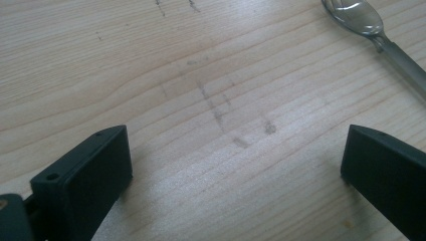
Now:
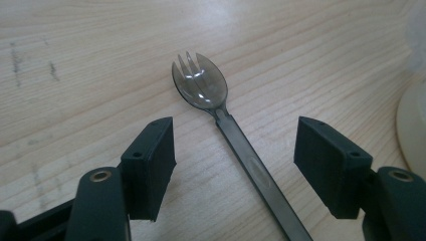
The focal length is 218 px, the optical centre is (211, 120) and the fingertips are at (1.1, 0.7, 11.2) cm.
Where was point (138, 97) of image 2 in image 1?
[282, 28]
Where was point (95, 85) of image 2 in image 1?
[237, 16]
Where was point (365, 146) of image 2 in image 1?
out of view
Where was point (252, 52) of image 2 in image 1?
out of view
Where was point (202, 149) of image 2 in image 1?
[363, 75]
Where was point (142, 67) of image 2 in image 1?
[278, 2]
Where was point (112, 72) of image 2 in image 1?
[249, 6]
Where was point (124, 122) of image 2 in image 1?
[275, 48]
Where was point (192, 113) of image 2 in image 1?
[343, 44]
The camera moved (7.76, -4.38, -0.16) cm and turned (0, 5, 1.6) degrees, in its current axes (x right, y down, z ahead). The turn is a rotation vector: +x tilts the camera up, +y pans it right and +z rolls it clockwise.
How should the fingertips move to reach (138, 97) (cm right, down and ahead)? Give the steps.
Same point in image 1: (282, 28)
Lens distortion: small
With the camera's turn undone = (282, 28) rotated by (0, -5, -1.6) degrees = (259, 29)
Shift in x = 259 - 138 = 121 px
Pixels from centre = 259 - 211 = 48 px
Depth = (focal length · move right - pixels from centre · move ahead) / shift = (218 · 7.76 - 48 · (-0.16)) / 121 = (1691.68 - (-7.68)) / 121 = 1699.36 / 121 = 14.0 cm
Right of the camera = (x - centre x) · depth / focal length = (138 - 211) · 14.0 / 218 = -4.7 cm
Down from the camera = (y - centre y) · depth / focal length = (97 - 120) · 14.0 / 218 = -1.5 cm
Offset = (right, down, depth) - fingertips = (-4.7, -1.5, 14.0) - (1.1, 0.7, 11.2) = (-5.8, -2.2, 2.8) cm
Between the fingers? no
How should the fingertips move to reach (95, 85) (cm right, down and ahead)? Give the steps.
Same point in image 1: (237, 16)
Lens distortion: small
With the camera's turn undone = (237, 16) rotated by (0, -5, -1.6) degrees = (215, 16)
Shift in x = 215 - 95 = 120 px
Pixels from centre = 215 - 211 = 4 px
Depth = (focal length · move right - pixels from centre · move ahead) / shift = (218 · 7.76 - 4 · (-0.16)) / 120 = (1691.68 - (-0.64)) / 120 = 1692.32 / 120 = 14.1 cm
Right of the camera = (x - centre x) · depth / focal length = (95 - 211) · 14.1 / 218 = -7.5 cm
Down from the camera = (y - centre y) · depth / focal length = (85 - 120) · 14.1 / 218 = -2.3 cm
Offset = (right, down, depth) - fingertips = (-7.5, -2.3, 14.1) - (1.1, 0.7, 11.2) = (-8.6, -3.0, 2.9) cm
Between the fingers? no
